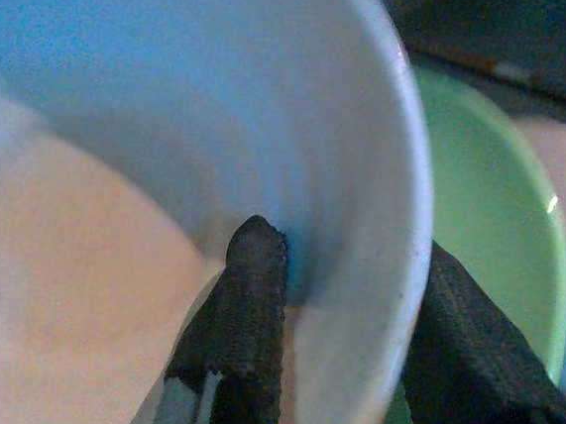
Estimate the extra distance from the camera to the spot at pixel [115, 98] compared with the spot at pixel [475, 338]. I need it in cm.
5.8 cm.
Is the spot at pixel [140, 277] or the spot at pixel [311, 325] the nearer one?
The spot at pixel [311, 325].
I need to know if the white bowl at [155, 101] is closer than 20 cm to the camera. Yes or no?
Yes.
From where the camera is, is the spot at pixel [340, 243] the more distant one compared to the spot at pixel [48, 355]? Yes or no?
No.
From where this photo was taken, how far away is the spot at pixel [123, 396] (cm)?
10.0 cm.
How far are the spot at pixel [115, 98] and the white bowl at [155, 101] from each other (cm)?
1.2 cm.
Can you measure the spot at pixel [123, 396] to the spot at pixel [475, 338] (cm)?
8.4 cm.
